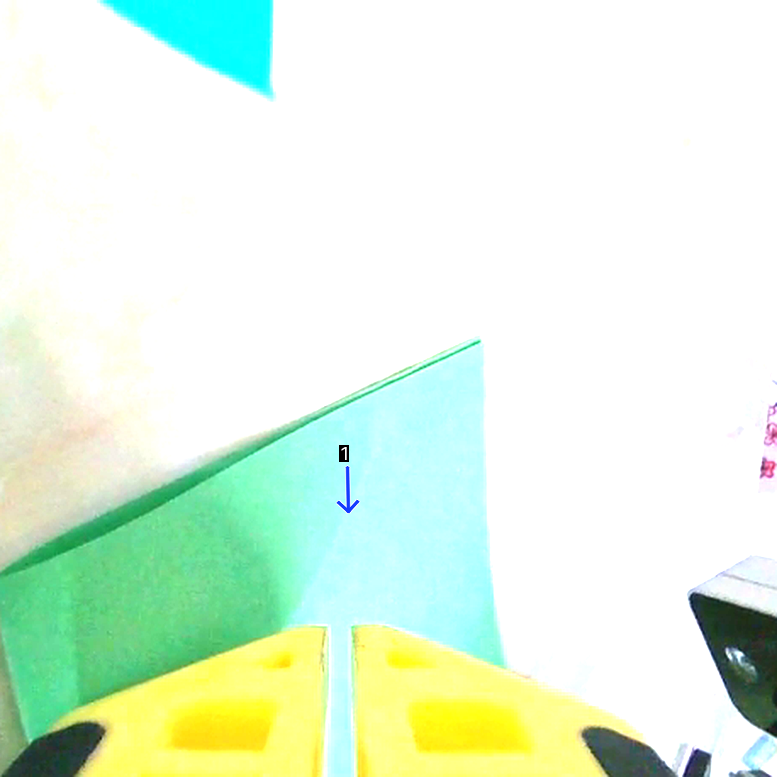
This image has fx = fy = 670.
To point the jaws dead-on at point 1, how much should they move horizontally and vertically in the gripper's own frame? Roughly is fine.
Right 1 mm and up 6 mm.
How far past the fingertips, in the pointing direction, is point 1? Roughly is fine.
16 mm.
